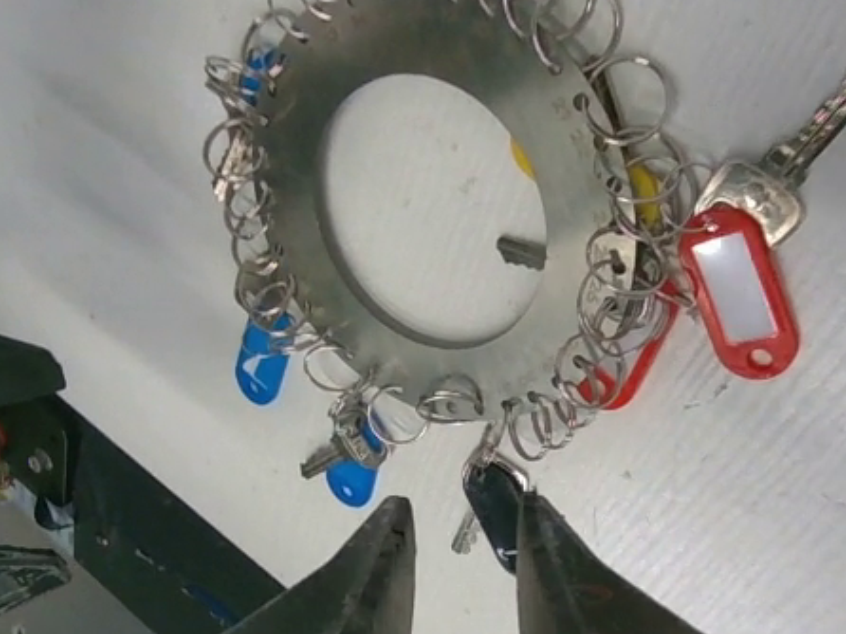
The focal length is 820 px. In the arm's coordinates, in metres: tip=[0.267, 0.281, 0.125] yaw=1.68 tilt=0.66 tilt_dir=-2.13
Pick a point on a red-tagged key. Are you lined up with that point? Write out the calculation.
Red-tagged key: at (729, 262)
Spot straight below the gripper: (667, 317)
Error right in the image: about 0.015 m
Error up in the image: about 0.018 m
Image right, in the arm's axes = (cos(yaw), sin(yaw)) = (cos(1.68), sin(1.68)) = (-0.109, 0.994)
Image up, in the arm's axes = (-sin(yaw), cos(yaw)) = (-0.994, -0.109)
Move = error right * image right + error up * image up = 0.015 * (-0.109, 0.994) + 0.018 * (-0.994, -0.109) = (-0.020, 0.013) m
Goal = tip + move = (0.267, 0.281) + (-0.020, 0.013) = (0.247, 0.294) m
Length of the move = sqrt((-0.020)^2 + 0.013^2) = 0.024 m
Lined up (within 0.02 m)? 0.024 >= 0.02, so no
